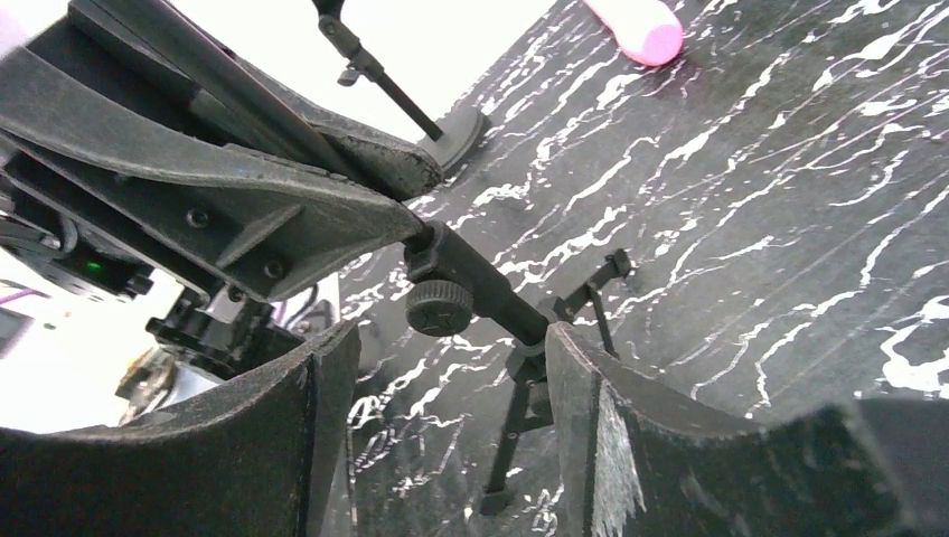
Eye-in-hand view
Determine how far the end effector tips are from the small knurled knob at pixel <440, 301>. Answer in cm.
1.0 cm
